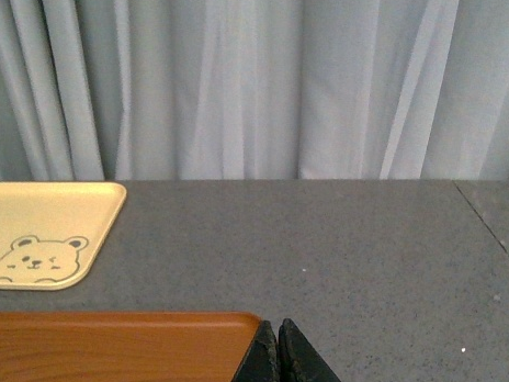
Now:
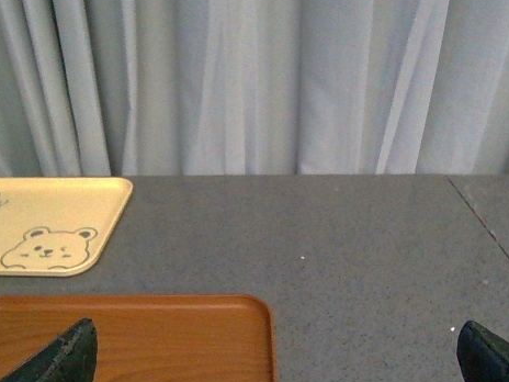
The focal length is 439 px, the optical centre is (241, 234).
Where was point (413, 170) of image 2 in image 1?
[418, 175]
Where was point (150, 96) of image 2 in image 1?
[145, 97]
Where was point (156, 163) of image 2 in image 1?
[151, 166]
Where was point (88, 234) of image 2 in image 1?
[79, 243]
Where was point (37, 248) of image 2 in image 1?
[25, 259]
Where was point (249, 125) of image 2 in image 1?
[248, 128]
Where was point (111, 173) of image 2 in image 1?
[104, 178]
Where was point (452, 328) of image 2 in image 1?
[463, 349]
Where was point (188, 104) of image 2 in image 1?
[184, 107]
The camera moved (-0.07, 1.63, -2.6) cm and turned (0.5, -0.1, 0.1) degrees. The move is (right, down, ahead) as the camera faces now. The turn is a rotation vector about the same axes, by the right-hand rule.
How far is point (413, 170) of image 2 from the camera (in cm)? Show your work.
Match in image 1: (418, 175)
Lens distortion: small
Corrected for the turn = (418, 175) rotated by (-0.5, 0.1, -0.1) degrees = (419, 179)
Shift in y = 179 - 170 = 9 px, too small to triangulate
Depth by eye ≈ 67.8 cm
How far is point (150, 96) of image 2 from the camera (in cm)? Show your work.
Match in image 1: (145, 97)
Lens distortion: small
Corrected for the turn = (145, 97) rotated by (-0.5, 0.1, -0.1) degrees = (146, 101)
Shift in y = 101 - 96 = 5 px, too small to triangulate
Depth by eye ≈ 64.5 cm
